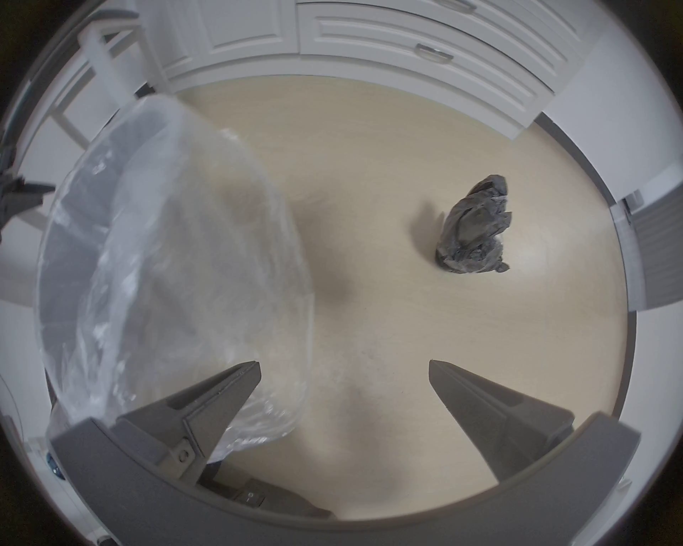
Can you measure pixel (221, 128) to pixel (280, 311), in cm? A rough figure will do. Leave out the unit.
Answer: 51
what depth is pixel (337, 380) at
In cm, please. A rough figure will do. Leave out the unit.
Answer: 25
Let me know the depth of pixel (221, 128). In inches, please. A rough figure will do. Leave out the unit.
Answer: 14
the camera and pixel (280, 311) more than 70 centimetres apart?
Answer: No
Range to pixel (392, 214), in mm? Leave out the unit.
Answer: 320
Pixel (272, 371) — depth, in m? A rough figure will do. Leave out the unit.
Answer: 0.25
